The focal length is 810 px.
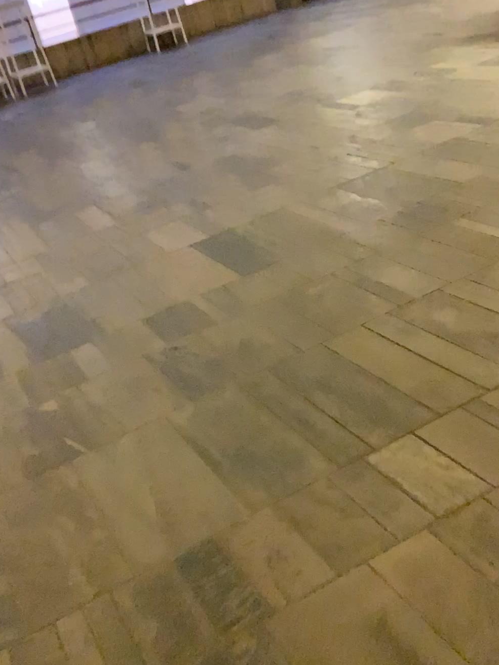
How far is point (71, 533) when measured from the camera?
78.1 inches

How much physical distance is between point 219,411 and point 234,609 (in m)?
0.76

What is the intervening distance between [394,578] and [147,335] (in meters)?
1.51

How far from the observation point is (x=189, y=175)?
4.68 meters

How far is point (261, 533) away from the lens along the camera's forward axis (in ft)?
6.01

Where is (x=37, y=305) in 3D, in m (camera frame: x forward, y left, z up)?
(3.43, 0.91, 0.12)

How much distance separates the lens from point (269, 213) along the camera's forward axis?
377cm

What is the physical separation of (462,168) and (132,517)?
2.44m

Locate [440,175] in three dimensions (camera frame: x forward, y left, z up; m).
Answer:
(3.67, -0.87, 0.71)

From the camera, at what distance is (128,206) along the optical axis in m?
4.42

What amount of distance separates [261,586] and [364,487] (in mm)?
359

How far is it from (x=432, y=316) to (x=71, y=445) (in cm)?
117

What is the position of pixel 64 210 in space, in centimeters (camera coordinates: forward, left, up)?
(468, 108, 71)

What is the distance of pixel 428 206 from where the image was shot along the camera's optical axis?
337cm

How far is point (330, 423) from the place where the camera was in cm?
215

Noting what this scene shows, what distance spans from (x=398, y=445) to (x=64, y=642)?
2.93ft

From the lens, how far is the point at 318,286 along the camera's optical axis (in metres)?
2.94

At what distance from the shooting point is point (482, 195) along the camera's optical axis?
334cm
